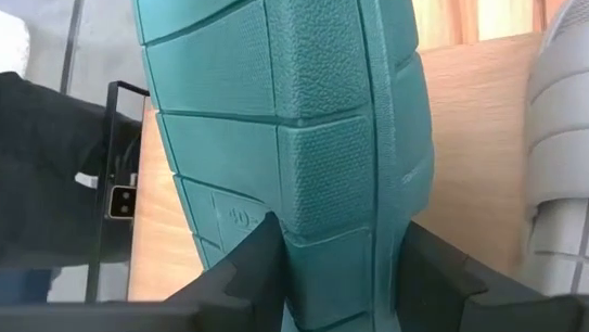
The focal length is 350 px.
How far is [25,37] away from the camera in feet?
8.05

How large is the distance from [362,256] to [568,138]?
0.277 feet

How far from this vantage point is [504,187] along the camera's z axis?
0.17 metres

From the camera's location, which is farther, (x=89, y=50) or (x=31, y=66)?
(x=31, y=66)

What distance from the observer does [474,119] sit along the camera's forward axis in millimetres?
183

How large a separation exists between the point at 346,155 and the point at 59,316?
0.06 meters

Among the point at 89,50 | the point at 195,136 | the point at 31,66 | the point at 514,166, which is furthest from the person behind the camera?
the point at 31,66

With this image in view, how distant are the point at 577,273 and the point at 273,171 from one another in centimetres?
10.5

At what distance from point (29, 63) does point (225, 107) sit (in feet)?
9.74

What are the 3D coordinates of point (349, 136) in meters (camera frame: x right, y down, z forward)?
(0.012, -0.007, 0.077)

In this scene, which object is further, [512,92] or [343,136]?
[512,92]

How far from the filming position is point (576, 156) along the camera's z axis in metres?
0.11

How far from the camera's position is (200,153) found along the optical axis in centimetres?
12.1

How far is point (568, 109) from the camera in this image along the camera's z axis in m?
0.12

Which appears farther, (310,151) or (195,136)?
(195,136)

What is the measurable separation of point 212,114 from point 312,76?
0.147 ft

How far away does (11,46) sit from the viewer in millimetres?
2368

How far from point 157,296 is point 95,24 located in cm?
233.4

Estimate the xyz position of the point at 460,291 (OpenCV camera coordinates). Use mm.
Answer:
(29, 22, 61)

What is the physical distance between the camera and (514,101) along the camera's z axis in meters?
0.18

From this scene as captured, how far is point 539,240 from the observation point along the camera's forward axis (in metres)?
0.12

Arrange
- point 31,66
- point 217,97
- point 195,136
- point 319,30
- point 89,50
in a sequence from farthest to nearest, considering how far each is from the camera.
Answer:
point 31,66 > point 89,50 > point 195,136 > point 217,97 > point 319,30

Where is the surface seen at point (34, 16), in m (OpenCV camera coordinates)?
(-1.789, -1.027, 2.451)
